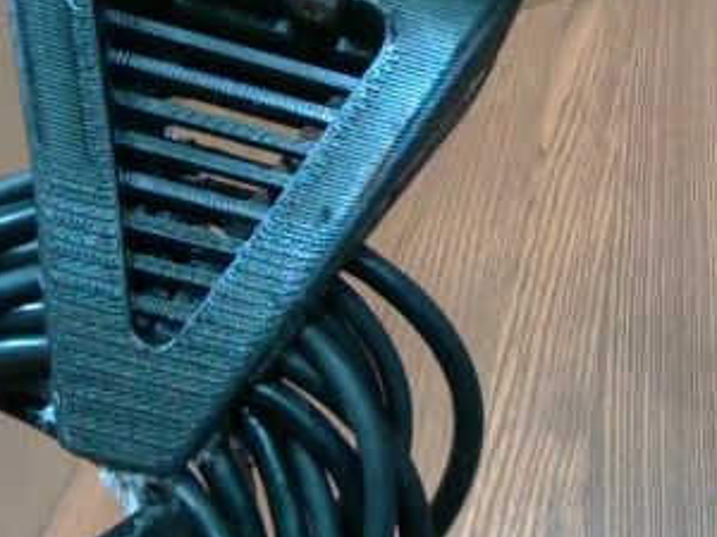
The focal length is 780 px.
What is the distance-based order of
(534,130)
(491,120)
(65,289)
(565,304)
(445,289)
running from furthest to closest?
1. (491,120)
2. (534,130)
3. (445,289)
4. (565,304)
5. (65,289)

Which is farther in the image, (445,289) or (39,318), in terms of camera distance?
(445,289)

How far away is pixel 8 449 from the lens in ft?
2.140

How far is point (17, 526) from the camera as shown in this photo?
648 mm

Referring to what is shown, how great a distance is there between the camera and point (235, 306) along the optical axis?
0.322ft

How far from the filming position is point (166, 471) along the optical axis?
100mm

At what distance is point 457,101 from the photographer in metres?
0.103

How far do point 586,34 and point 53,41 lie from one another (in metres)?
0.732

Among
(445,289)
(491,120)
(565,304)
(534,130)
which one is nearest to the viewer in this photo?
(565,304)

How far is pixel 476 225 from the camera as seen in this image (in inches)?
25.11

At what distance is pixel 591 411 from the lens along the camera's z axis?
461 millimetres

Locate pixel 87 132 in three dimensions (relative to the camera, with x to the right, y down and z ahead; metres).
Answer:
(-0.031, -0.016, 0.097)

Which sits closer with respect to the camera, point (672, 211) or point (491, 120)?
point (672, 211)

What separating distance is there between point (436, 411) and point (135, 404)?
1.449 feet

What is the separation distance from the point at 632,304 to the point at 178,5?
45.1 centimetres

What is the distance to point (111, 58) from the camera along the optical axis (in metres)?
0.100

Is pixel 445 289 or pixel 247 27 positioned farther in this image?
pixel 445 289

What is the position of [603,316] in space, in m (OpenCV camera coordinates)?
(0.164, 0.032, 0.504)

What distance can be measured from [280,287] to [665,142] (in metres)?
0.559

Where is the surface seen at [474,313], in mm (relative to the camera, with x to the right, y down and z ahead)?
(87, 34, 571)

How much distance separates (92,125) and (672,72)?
639 millimetres

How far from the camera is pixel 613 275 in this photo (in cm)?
52.4

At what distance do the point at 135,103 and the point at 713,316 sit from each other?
439mm
